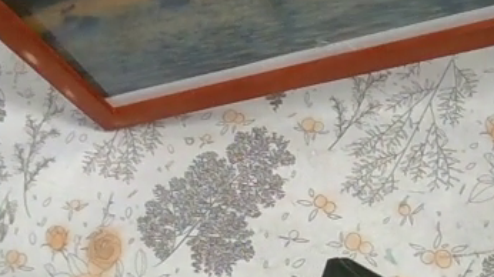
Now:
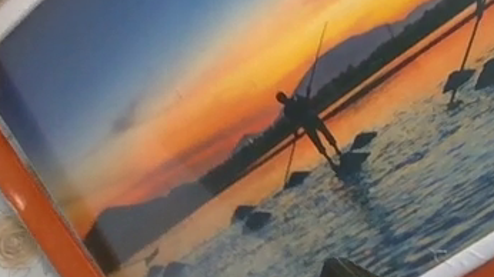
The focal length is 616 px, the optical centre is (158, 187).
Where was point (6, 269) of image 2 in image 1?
out of view
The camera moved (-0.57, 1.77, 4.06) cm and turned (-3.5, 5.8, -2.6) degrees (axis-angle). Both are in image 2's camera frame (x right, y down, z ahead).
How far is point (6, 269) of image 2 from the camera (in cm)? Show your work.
Match in image 1: out of view, so can't triangulate
Depth ≈ 41.2 cm
